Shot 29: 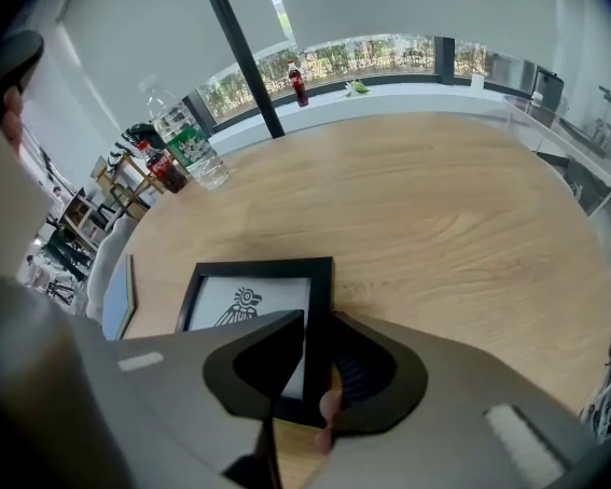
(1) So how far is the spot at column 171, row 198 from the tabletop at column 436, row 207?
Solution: 536 millimeters.
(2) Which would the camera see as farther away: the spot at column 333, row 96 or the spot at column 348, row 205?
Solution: The spot at column 333, row 96.
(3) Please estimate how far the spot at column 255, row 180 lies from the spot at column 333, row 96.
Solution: 840 millimeters.
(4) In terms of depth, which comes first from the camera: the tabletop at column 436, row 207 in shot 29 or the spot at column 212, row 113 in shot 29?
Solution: The tabletop at column 436, row 207 in shot 29.
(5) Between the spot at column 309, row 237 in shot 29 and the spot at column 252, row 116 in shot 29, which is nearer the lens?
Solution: The spot at column 309, row 237 in shot 29.
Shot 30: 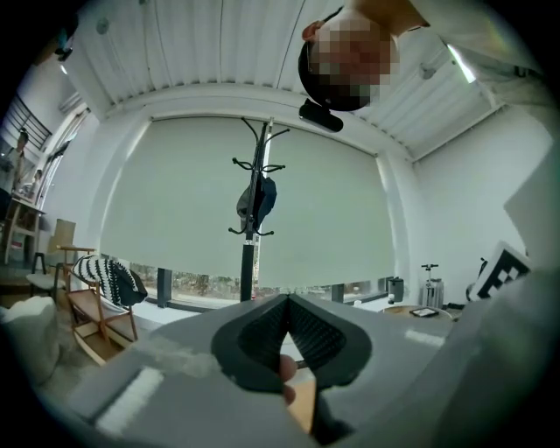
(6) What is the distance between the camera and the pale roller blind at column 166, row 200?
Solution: 952 millimeters.
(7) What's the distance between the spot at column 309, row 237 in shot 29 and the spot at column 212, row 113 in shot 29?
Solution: 1476 millimeters.
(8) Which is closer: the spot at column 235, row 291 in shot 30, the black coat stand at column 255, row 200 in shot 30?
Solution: The black coat stand at column 255, row 200 in shot 30.
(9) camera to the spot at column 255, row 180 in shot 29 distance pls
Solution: 241 millimeters.
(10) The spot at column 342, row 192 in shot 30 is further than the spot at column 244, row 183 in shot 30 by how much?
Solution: 219 millimeters.
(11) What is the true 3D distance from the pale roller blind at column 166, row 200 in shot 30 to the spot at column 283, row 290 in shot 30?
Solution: 1373 millimeters.
